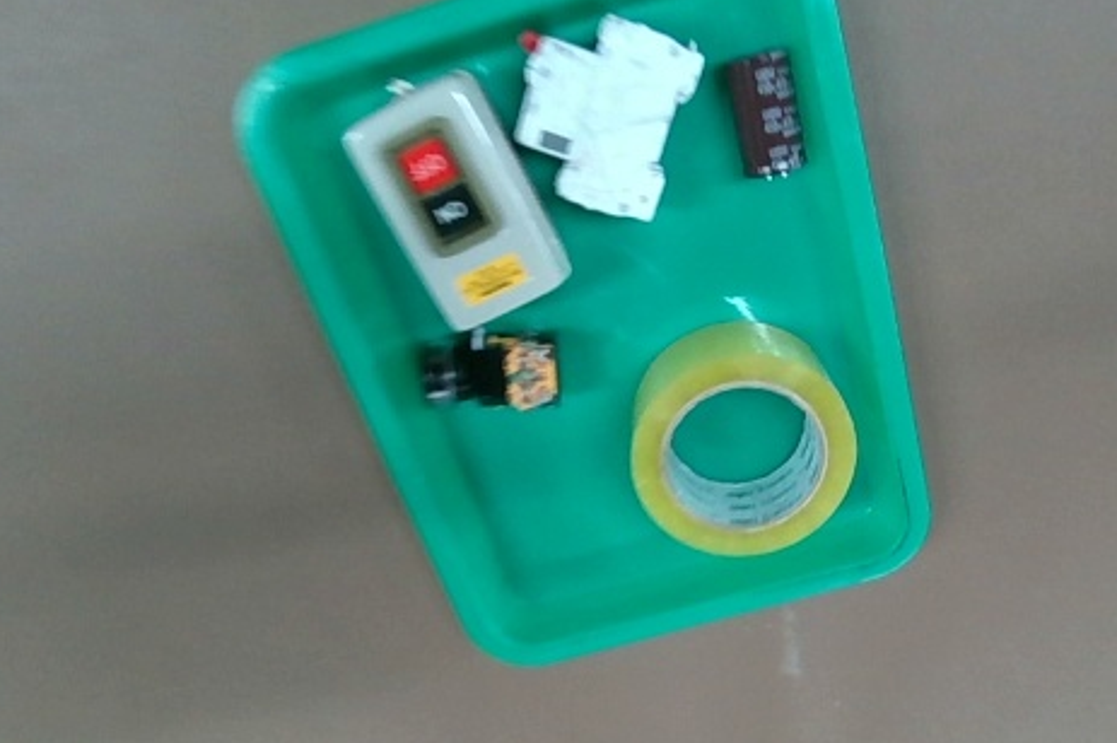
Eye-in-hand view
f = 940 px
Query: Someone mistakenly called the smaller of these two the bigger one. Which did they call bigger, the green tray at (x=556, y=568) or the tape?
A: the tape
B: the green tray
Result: A
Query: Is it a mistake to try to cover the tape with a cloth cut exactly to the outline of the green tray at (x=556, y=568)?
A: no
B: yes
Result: A
